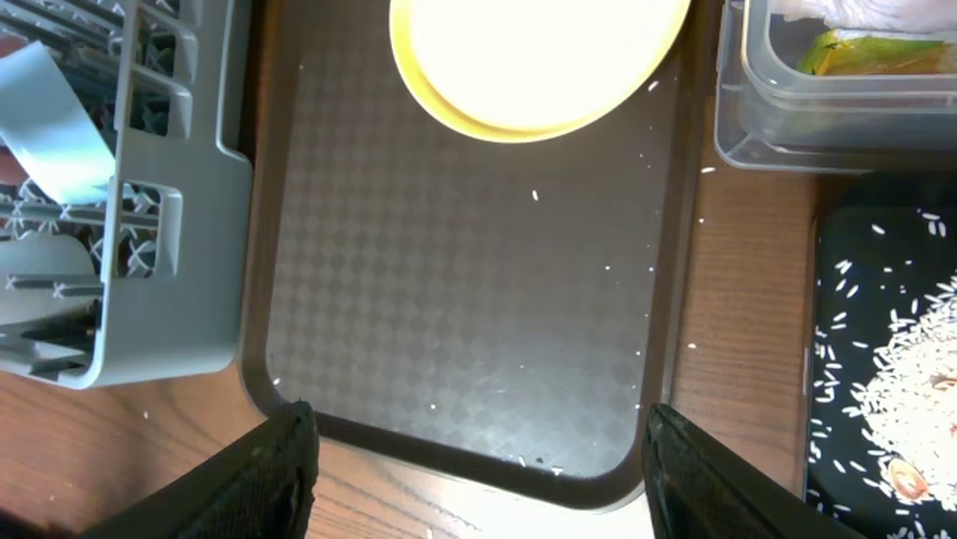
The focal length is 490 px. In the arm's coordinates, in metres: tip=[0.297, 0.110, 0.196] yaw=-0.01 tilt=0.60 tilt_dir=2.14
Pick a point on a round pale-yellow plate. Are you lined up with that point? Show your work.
Round pale-yellow plate: at (519, 68)
Going straight down, the gripper lands at: (597, 347)
Offset right in the image ≈ -0.046 m
Offset up in the image ≈ 0.174 m
Image right, in the arm's axes = (cos(yaw), sin(yaw)) = (cos(-0.01), sin(-0.01)) = (1.000, -0.010)
Image up, in the arm's axes = (-sin(yaw), cos(yaw)) = (0.010, 1.000)
Move = offset right × image right + offset up × image up = -0.046 × (1.000, -0.010) + 0.174 × (0.010, 1.000) = (-0.044, 0.174) m
New position = tip + move = (0.297, 0.110) + (-0.044, 0.174) = (0.253, 0.284) m
Length of the move = √((-0.044)² + 0.174²) = 0.179 m
Lined up (within 0.02 m)? 0.179 ≥ 0.02, so no
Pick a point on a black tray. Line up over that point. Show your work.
Black tray: at (464, 306)
Going straight down, the gripper lands at: (597, 347)
Offset right in the image ≈ -0.085 m
Offset up in the image ≈ 0.024 m
Image right, in the arm's axes = (cos(yaw), sin(yaw)) = (cos(-0.01), sin(-0.01)) = (1.000, -0.010)
Image up, in the arm's axes = (-sin(yaw), cos(yaw)) = (0.010, 1.000)
Move = offset right × image right + offset up × image up = -0.085 × (1.000, -0.010) + 0.024 × (0.010, 1.000) = (-0.085, 0.025) m
New position = tip + move = (0.297, 0.110) + (-0.085, 0.025) = (0.212, 0.135) m
Length of the move = √((-0.085)² + 0.025²) = 0.089 m
Lined up already (within 0.02 m)? 0.089 ≥ 0.02, so no
